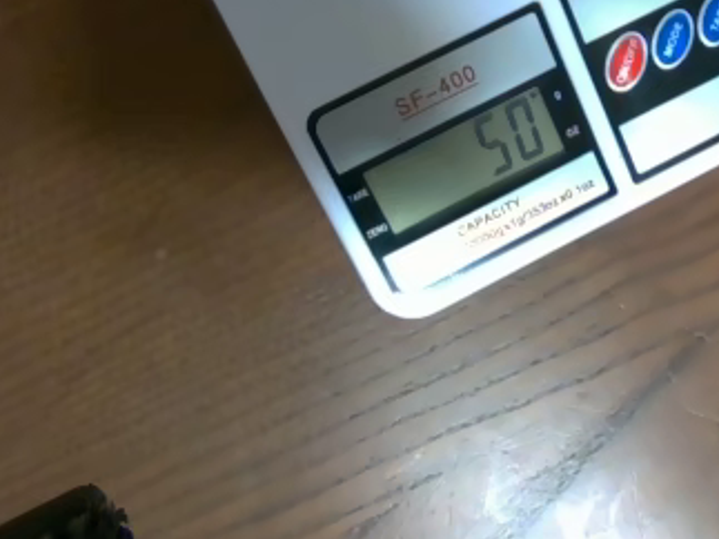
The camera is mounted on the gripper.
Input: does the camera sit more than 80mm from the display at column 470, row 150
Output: Yes.
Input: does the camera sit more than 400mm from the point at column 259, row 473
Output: No.
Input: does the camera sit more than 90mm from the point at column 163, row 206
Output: Yes.
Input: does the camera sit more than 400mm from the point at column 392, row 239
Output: No.
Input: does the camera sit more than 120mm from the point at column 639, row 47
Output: Yes.
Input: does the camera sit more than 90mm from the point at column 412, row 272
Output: Yes.
